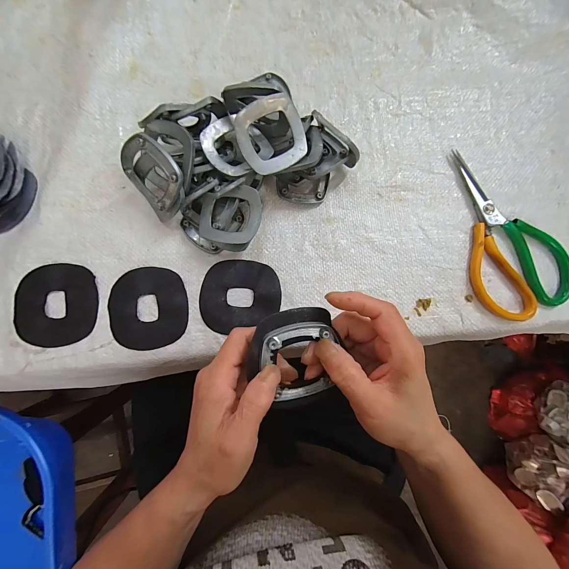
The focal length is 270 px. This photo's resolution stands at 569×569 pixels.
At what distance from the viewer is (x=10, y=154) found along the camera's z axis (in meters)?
0.283

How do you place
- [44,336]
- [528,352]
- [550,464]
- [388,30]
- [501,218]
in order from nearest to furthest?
[44,336] < [501,218] < [388,30] < [550,464] < [528,352]

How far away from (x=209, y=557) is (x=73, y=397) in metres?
0.931

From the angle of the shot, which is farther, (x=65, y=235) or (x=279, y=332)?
(x=65, y=235)

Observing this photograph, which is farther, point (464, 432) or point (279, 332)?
point (464, 432)

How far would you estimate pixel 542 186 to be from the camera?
31.2 centimetres

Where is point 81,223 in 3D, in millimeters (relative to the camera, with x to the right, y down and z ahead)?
(-212, -64, 288)

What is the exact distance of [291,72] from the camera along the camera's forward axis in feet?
1.055

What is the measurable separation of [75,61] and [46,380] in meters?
0.344

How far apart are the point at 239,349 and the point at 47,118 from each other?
0.337 meters

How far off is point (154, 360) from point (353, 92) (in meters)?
0.371

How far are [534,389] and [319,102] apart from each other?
1.142 meters

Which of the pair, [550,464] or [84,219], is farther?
[550,464]

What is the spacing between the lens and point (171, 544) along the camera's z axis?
0.196 meters

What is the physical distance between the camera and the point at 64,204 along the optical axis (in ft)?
0.940

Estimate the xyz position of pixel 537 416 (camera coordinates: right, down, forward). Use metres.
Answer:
(0.822, 0.427, 0.891)

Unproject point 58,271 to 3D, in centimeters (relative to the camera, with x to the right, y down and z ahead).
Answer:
(-23.2, -1.3, 28.2)

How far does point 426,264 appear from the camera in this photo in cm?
29.8

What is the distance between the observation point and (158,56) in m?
0.315

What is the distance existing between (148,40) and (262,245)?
0.893ft

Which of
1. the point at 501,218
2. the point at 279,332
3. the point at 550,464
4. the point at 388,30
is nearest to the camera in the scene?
the point at 279,332

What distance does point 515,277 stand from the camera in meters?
0.292

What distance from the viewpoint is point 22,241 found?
0.282 m
